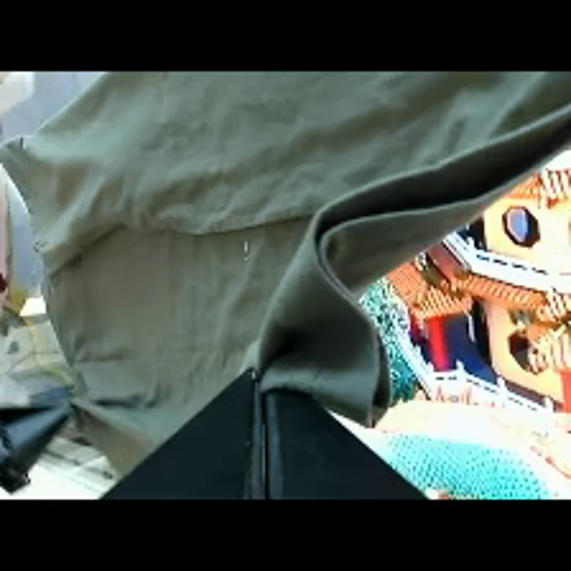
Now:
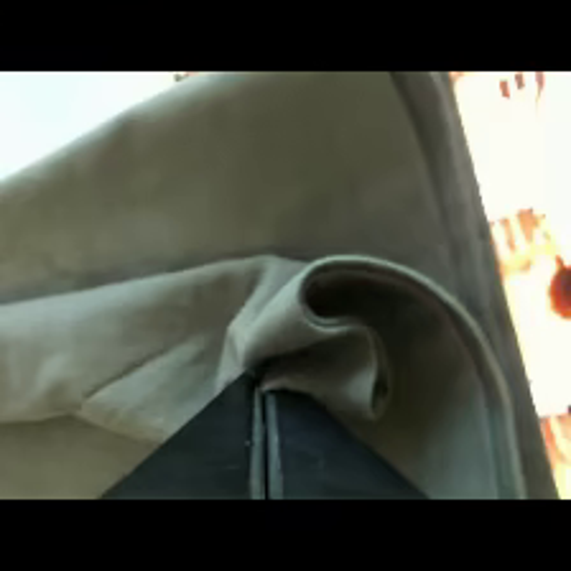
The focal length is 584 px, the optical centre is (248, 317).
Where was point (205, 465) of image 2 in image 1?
on the gripper
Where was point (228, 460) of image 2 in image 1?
on the gripper
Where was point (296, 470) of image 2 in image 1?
on the gripper
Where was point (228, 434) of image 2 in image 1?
on the gripper
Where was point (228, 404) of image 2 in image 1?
on the gripper
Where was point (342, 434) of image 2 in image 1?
on the gripper
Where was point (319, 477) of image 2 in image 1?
on the gripper
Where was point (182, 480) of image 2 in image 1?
on the gripper
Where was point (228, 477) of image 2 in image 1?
on the gripper
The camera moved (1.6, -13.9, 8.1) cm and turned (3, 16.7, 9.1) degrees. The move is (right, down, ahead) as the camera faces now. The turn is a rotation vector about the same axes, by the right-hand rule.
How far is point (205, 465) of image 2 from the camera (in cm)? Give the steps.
Same point in image 1: it moves with the camera, so can't triangulate
Depth: about 10.7 cm
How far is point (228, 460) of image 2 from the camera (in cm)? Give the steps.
Same point in image 1: it moves with the camera, so can't triangulate
Depth: about 10.9 cm
